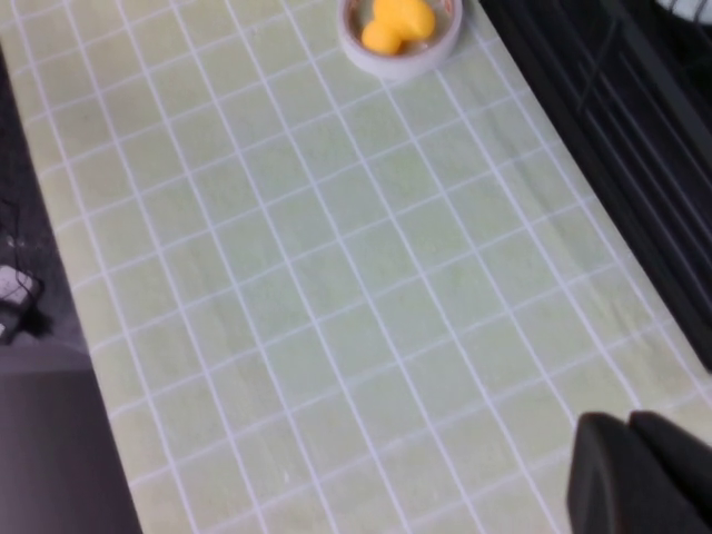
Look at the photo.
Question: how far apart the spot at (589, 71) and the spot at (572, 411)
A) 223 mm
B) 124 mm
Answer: A) 223 mm

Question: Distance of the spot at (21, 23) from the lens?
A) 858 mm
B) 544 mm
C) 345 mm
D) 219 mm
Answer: B) 544 mm

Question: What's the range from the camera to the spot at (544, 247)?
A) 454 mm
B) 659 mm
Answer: A) 454 mm

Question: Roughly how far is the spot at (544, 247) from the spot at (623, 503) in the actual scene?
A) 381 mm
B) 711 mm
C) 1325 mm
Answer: A) 381 mm

